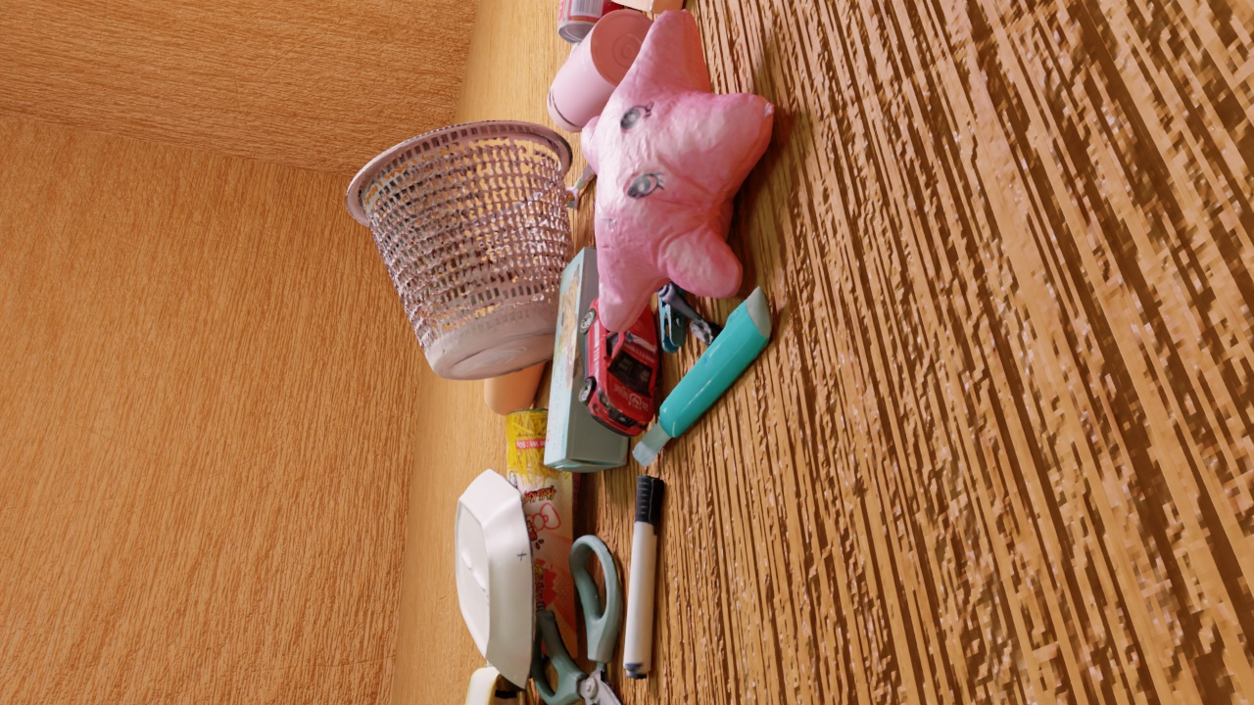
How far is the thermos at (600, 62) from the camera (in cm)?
81.1
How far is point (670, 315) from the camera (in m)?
0.601
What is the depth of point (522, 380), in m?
0.993
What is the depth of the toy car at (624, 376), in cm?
64.0
